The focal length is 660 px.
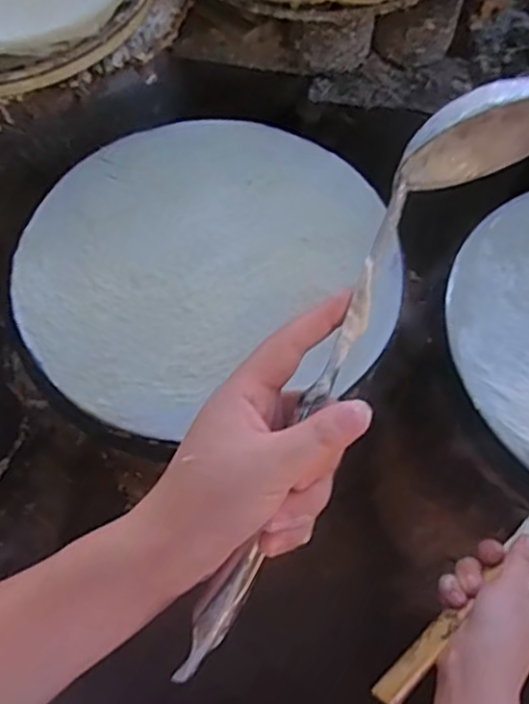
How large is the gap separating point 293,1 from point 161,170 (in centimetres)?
22.4

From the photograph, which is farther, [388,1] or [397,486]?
[397,486]

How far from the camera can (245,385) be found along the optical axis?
12.06 inches

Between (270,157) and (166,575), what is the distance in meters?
0.504

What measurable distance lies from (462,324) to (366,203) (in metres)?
0.161

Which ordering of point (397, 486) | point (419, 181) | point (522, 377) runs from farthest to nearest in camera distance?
point (397, 486) > point (522, 377) > point (419, 181)

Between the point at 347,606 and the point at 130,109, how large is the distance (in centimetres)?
101.9

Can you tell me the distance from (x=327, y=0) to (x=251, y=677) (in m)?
1.220

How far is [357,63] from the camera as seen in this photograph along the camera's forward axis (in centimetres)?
75.9

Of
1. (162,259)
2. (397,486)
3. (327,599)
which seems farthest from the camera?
(327,599)

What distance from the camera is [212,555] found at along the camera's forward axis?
296mm

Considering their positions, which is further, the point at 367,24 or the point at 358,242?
the point at 367,24

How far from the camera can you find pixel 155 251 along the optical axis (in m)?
0.642

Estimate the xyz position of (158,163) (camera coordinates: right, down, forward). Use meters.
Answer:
(-0.115, -0.206, 0.703)

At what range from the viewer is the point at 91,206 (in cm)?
67.3

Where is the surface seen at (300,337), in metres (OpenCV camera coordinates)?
(0.017, -0.008, 0.309)

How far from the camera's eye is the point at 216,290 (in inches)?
24.18

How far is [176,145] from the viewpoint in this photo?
71.3cm

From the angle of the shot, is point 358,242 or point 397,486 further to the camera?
point 397,486

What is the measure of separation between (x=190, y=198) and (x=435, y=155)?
14.80 inches

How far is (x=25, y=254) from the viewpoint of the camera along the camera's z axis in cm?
64.7

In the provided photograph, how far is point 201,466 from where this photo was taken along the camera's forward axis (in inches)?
11.40

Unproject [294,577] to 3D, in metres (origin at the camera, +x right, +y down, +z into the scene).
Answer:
(0.063, 0.458, 1.369)
